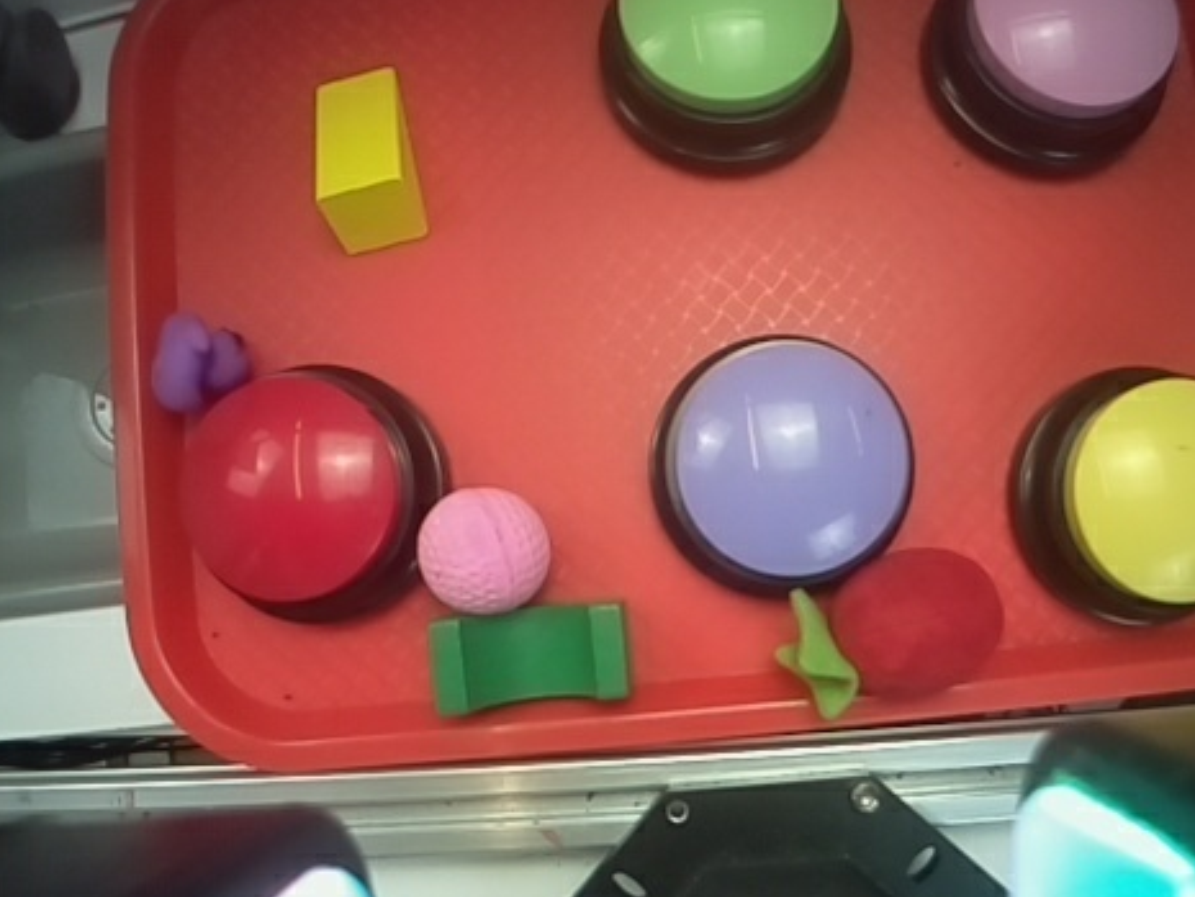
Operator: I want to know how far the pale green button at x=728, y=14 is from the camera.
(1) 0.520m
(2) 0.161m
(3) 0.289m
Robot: 3
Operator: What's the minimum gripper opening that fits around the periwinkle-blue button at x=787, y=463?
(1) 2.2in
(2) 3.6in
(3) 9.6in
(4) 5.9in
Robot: 2
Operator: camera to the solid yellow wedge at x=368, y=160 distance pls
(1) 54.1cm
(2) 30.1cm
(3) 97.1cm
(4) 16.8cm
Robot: 2
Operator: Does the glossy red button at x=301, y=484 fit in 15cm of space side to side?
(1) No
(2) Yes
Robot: 2
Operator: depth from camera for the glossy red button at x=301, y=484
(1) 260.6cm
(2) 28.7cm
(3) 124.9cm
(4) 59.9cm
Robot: 2
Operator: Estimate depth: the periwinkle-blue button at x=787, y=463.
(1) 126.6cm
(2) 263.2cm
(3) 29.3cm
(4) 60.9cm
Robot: 3
